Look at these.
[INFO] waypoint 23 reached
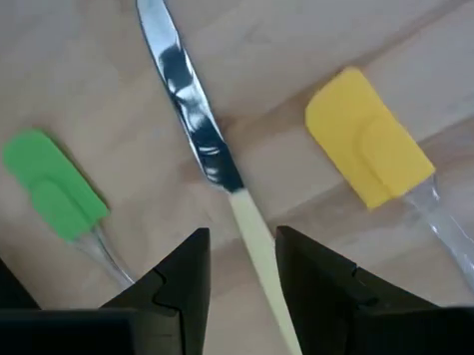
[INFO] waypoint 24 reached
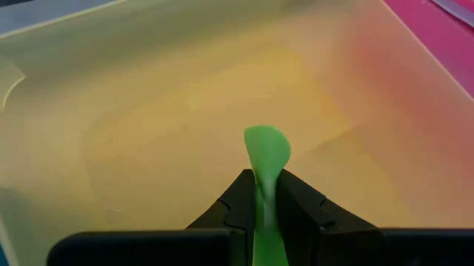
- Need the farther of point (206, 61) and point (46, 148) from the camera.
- Point (206, 61), I'd say.
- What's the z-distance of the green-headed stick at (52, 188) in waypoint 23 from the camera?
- 17.3cm or so.
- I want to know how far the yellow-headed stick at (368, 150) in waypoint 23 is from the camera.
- It's 14.9cm away.
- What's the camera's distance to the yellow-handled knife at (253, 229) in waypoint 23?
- Close to 16.7cm.
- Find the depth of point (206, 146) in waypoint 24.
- It's about 15.3cm away.
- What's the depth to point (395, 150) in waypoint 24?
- Its depth is about 17.1cm.
